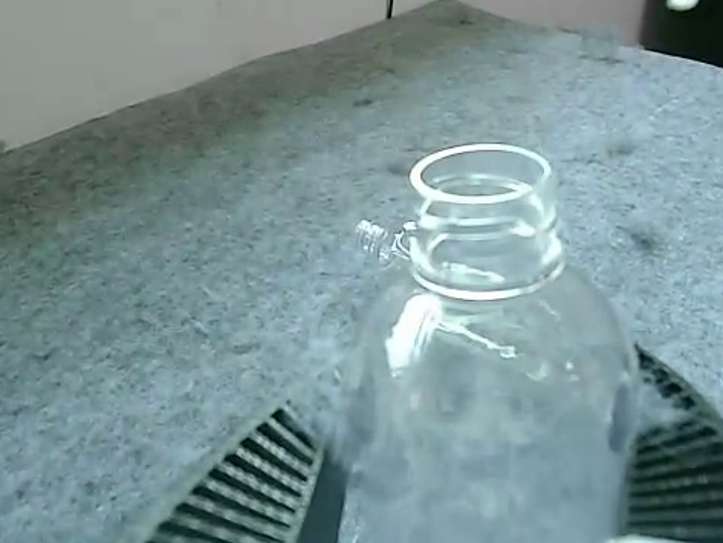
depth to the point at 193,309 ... 0.334 meters.
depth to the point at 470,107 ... 0.514 meters.
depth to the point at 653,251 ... 0.358 meters.
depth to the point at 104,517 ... 0.245 meters.
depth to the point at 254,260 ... 0.364 meters.
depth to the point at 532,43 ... 0.626 meters.
